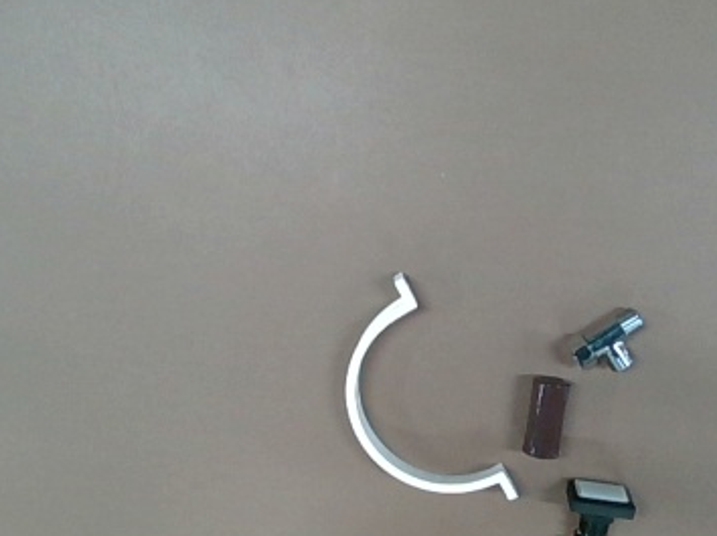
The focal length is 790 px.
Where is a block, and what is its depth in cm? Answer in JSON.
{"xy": [547, 413], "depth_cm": 61.0}
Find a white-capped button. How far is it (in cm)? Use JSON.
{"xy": [598, 504], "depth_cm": 61.3}
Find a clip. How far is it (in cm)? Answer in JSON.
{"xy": [359, 411], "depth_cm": 62.0}
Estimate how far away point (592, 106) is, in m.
0.591
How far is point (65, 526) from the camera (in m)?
0.665
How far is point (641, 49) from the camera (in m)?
0.583
